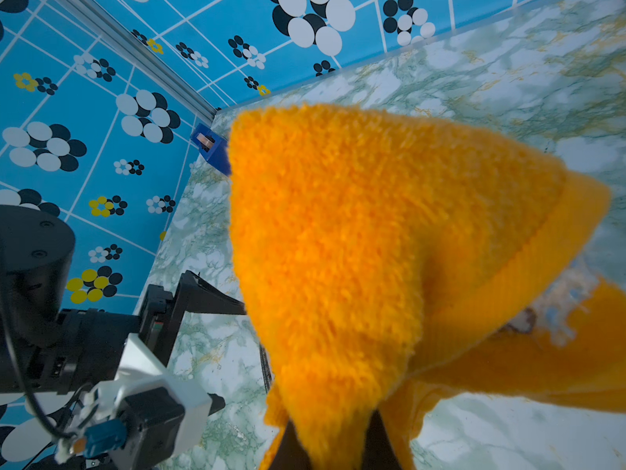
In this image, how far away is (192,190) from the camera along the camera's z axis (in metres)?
0.693

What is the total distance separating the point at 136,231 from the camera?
696 mm

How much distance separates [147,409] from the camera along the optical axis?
16.3 cm

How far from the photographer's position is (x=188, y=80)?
2.407 ft

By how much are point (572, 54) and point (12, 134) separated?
92.6 cm

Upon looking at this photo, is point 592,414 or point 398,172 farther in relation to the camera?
point 592,414

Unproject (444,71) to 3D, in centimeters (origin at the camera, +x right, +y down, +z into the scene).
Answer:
(19.8, -23.0, 38.5)

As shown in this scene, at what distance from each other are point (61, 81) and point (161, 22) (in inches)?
9.61

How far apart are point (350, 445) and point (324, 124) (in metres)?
0.065

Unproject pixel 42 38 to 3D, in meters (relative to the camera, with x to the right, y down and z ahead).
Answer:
(-0.554, -0.373, 0.552)

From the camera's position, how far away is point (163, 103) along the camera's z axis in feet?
2.376

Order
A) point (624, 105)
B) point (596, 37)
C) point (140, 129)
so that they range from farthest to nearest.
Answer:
point (140, 129), point (596, 37), point (624, 105)

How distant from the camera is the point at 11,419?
538 mm

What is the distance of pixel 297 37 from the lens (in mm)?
533

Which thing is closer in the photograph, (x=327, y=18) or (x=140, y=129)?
(x=327, y=18)

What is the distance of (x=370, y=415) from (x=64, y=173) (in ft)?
2.572

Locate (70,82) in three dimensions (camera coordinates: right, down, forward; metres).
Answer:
(-0.529, -0.309, 0.586)

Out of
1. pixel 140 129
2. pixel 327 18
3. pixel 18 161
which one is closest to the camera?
pixel 327 18

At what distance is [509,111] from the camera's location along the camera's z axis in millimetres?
311

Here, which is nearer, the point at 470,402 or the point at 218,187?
the point at 470,402

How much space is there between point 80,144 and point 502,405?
0.854 m

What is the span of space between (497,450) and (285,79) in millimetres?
711

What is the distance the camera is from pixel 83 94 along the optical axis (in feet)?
1.976
